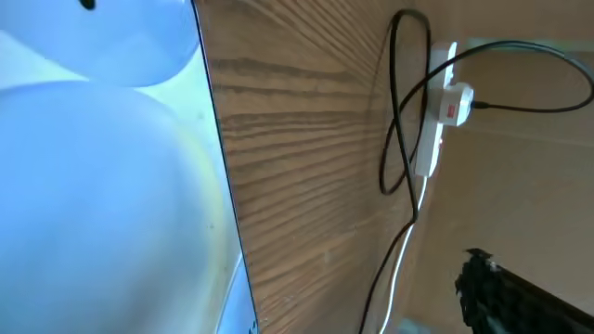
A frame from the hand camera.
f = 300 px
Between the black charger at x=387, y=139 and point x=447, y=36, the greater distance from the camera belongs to point x=447, y=36.
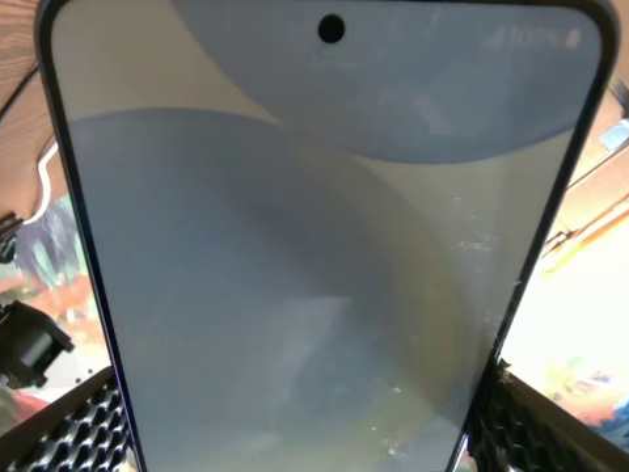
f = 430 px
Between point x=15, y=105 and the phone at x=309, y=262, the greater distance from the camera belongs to point x=15, y=105.
